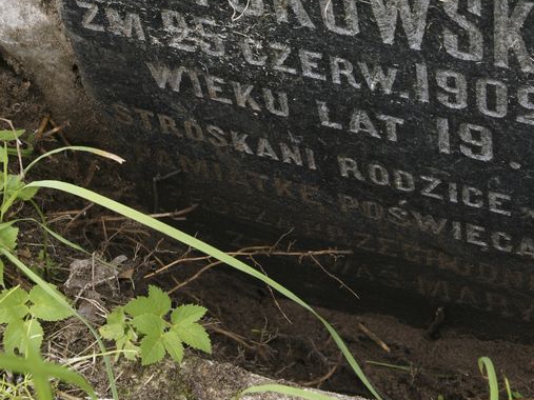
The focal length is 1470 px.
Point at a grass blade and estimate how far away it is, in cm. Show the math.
Position in the image: (209, 252)
Edge pixels: (32, 182), (379, 397)
Apparent size = sqrt((379 - 32)^2 + (397 - 182)^2) = 408 px
Physical size ≈ 23.7 cm
Distance from the camera = focal length * physical size / apparent size = 1470 * 23.7 / 408 = 85.4 cm
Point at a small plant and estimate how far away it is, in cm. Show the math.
Position in the image: (155, 328)
Edge pixels: (100, 327), (205, 332)
Apparent size = sqrt((205 - 100)^2 + (332 - 327)^2) = 105 px
Physical size ≈ 6.3 cm
Distance from the camera = focal length * physical size / apparent size = 1470 * 6.3 / 105 = 88.2 cm
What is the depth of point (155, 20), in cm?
99.2
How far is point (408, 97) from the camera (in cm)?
94.7
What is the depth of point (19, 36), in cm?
108.3
